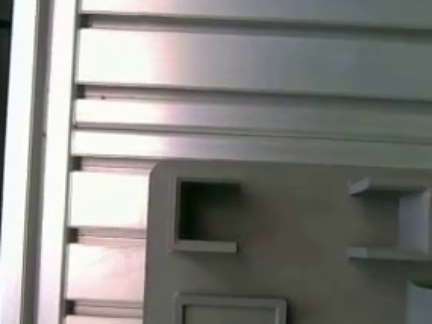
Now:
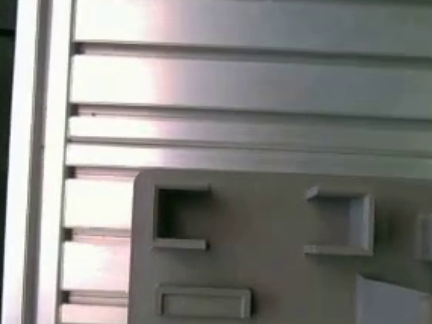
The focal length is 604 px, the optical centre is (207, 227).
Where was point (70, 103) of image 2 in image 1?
[76, 84]
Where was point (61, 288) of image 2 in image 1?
[65, 296]
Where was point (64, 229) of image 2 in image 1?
[69, 229]
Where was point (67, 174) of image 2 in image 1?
[72, 166]
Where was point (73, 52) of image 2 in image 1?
[79, 25]
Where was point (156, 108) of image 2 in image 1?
[174, 90]
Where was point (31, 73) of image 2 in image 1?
[30, 49]
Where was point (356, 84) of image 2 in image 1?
[406, 62]
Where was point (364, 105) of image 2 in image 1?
[415, 86]
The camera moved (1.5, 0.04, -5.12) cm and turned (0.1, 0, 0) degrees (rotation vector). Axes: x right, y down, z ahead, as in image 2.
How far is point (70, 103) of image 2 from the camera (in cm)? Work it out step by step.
Match in image 1: (76, 84)
Lens distortion: small
Corrected for the turn = (76, 84) rotated by (-0.1, 0, 0) degrees = (76, 85)
Parallax in y = 85 − 103 = -18 px
Pixels from centre = 85 − 227 = -142 px
Depth = (focal length × move down − pixels from centre × move ahead) / parallax = (604 × 0.04 − (-142) × (-5.12)) / (-18) = (24.16 − 727.04) / (-18) = -702.88 / (-18) = 39.0 cm
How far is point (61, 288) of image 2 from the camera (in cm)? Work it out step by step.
Match in image 1: (65, 296)
Lens distortion: small
Corrected for the turn = (65, 296) rotated by (-0.1, 0, 0) degrees = (65, 297)
Parallax in y = 297 − 288 = 9 px, too small to triangulate
Depth ≈ 38.5 cm
